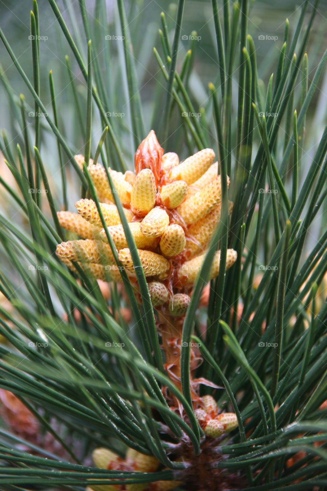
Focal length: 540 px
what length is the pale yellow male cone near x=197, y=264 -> 2 centimetres
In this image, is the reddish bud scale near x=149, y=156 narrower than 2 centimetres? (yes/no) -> yes
